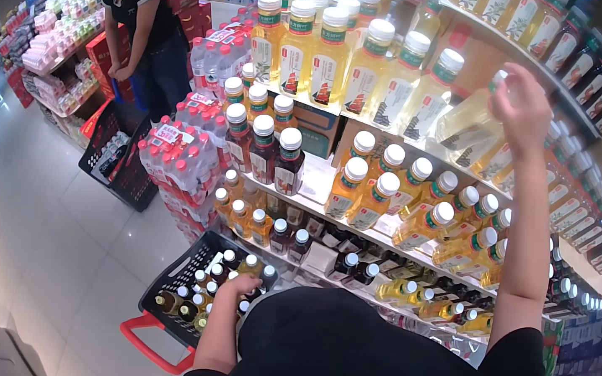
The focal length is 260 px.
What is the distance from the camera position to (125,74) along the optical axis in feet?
3.097

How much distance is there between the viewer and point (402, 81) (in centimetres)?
38.4

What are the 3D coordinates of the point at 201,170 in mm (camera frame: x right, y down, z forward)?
(-314, -57, 775)

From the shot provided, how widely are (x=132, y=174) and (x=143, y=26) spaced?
2.622 ft

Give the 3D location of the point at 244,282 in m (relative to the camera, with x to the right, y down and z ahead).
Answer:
(-0.136, 0.221, 0.572)

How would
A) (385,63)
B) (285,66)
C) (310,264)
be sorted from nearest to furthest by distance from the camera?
1. (385,63)
2. (285,66)
3. (310,264)

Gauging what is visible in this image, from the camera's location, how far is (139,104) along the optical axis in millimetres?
1087

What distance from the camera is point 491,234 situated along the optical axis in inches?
16.45

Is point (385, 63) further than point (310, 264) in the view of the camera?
No

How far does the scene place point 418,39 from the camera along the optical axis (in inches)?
12.96

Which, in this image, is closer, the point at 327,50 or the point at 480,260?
the point at 327,50

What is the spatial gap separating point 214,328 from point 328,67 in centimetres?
51.6

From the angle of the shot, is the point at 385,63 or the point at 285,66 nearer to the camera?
the point at 385,63

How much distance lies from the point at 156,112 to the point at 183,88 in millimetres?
195

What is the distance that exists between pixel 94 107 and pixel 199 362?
7.743 feet

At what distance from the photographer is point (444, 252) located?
0.586m

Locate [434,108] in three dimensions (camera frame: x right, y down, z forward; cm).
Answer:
(23.1, -14.2, 39.1)

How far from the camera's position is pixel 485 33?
1.231ft

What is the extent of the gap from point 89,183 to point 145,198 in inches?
20.22

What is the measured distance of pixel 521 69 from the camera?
7.85 inches

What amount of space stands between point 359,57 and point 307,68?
101mm

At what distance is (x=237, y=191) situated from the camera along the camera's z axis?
0.885 metres

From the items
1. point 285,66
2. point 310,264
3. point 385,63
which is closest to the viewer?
point 385,63
